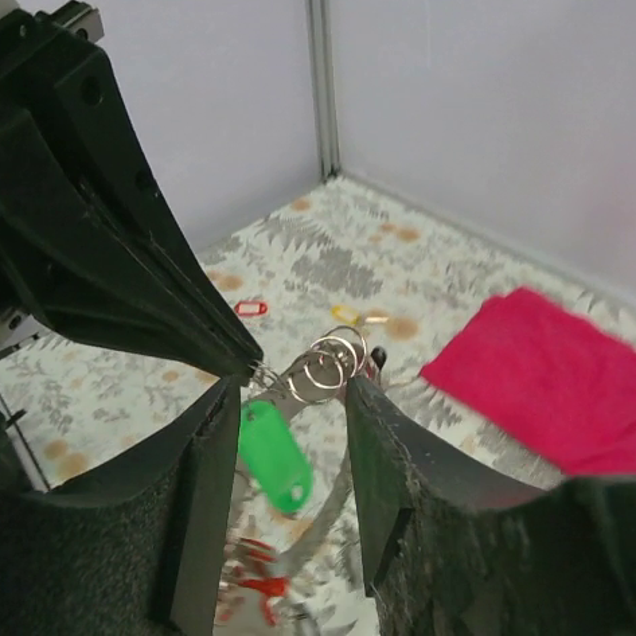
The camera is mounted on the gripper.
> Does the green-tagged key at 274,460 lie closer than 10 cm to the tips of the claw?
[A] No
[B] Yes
B
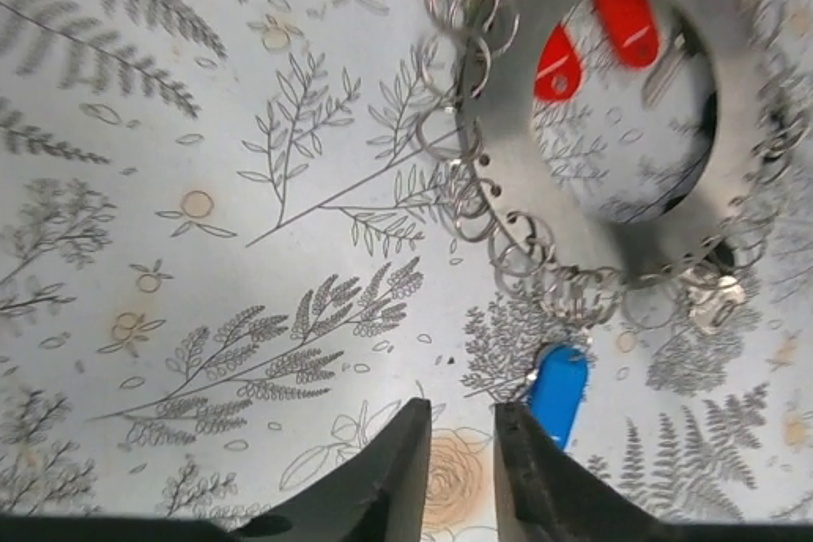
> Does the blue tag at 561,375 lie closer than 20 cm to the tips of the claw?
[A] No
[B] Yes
B
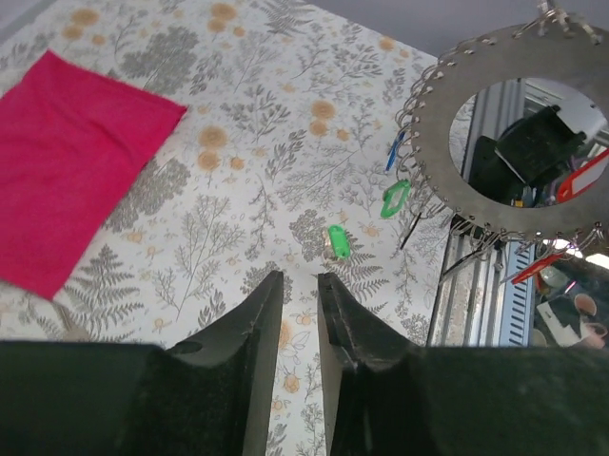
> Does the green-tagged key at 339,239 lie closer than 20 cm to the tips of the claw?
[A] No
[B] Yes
A
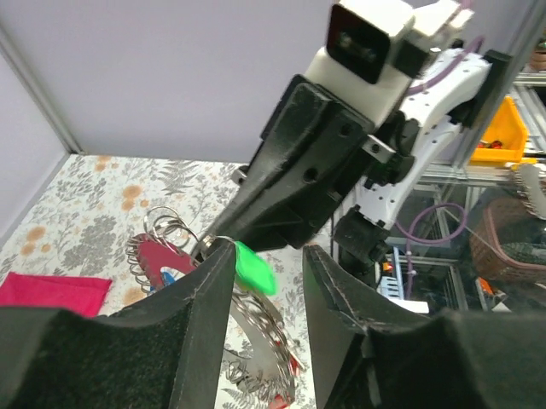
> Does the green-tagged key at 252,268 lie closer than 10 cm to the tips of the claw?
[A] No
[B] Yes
B
